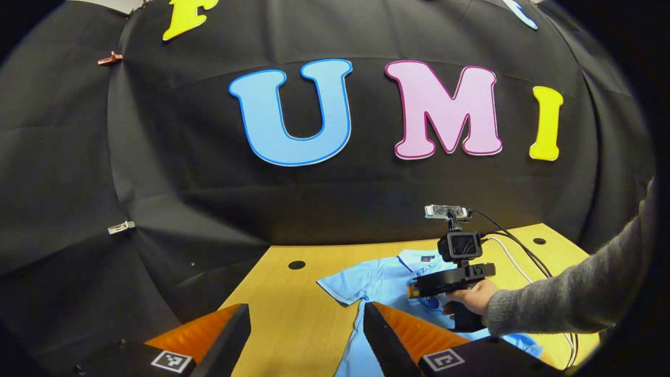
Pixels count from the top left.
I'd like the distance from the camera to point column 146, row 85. Somewhere near 532mm.
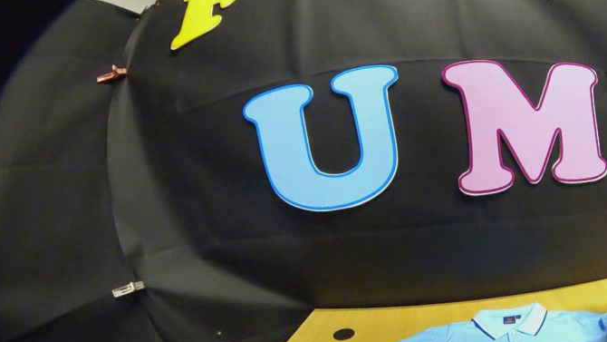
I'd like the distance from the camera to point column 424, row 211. Somewhere near 552mm.
